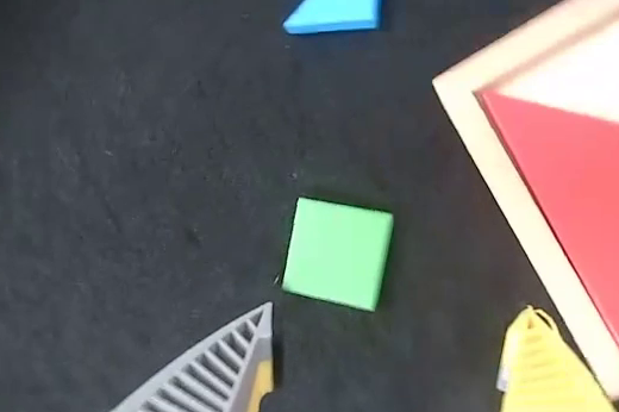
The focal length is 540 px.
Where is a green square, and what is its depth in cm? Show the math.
Pixel: (338, 254)
Edge pixels: (326, 301), (347, 204)
Apparent span = √((347 − 326)² + (301 − 204)²) = 99 px
Actual span ≈ 3.6 cm
Depth = focal length × actual span / apparent span = 540 × 3.6 / 99 = 19.6 cm
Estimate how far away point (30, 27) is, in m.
0.246
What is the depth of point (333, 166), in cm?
20.2
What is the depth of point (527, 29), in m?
0.176
